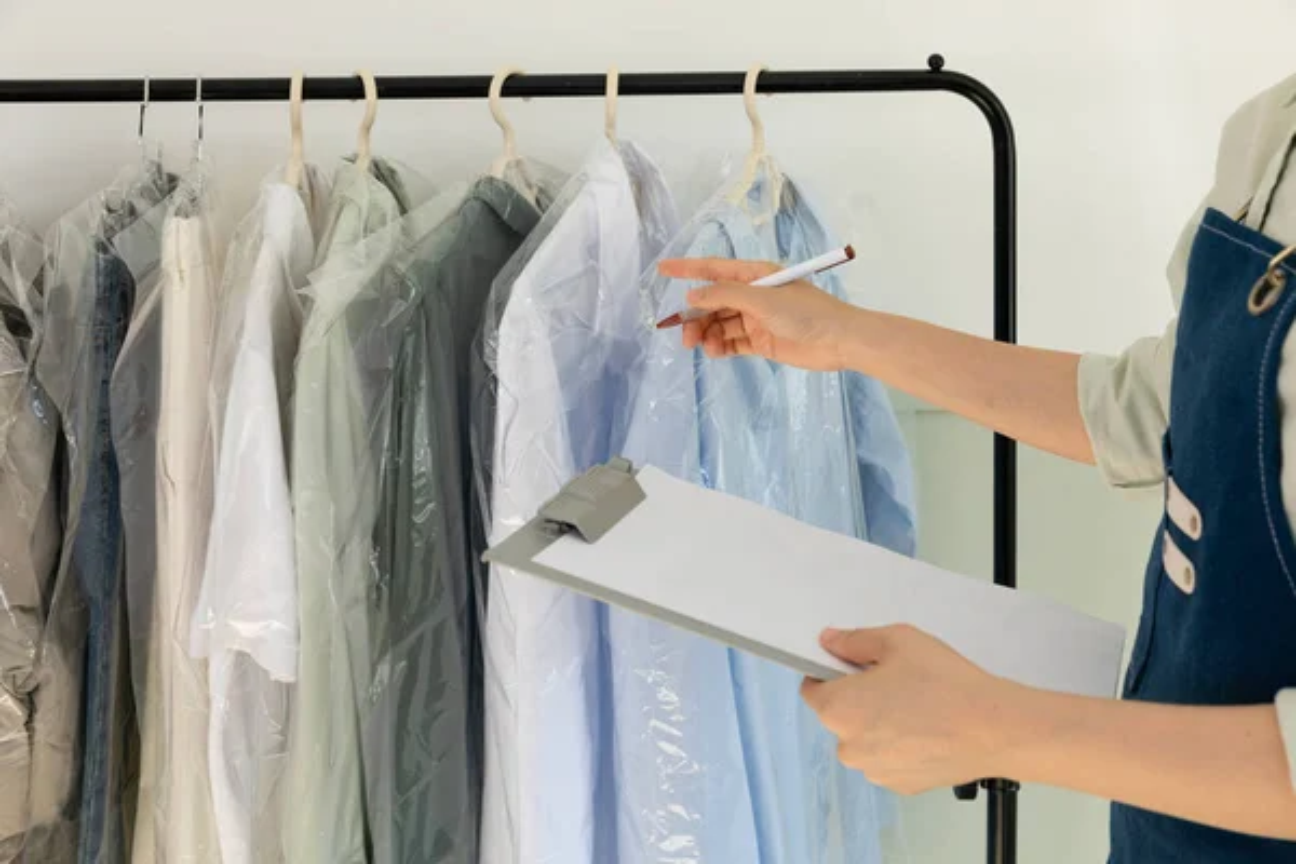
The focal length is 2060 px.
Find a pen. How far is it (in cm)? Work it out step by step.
Pixel: (776, 279)
Endpoints: (657, 327), (854, 251)
Span in the image = √((854 - 657)² + (327 - 251)²) = 211 px
True span ≈ 12.6 cm
Depth = focal length × true span / span in the image = 2060 × 12.6 / 211 = 123.0 cm
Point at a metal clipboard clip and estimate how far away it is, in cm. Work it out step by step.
Pixel: (595, 502)
Endpoints: (547, 528), (636, 480)
Span in the image = √((636 - 547)² + (528 - 480)²) = 101 px
True span ≈ 5.4 cm
Depth = focal length × true span / span in the image = 2060 × 5.4 / 101 = 110.1 cm
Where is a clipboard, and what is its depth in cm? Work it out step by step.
Pixel: (791, 584)
Endpoints: (528, 523), (1119, 657)
Span in the image = √((1119 - 528)² + (657 - 523)²) = 606 px
True span ≈ 32.4 cm
Depth = focal length × true span / span in the image = 2060 × 32.4 / 606 = 110.1 cm
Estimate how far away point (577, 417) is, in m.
1.358
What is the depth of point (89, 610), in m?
1.392
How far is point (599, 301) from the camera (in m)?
1.369
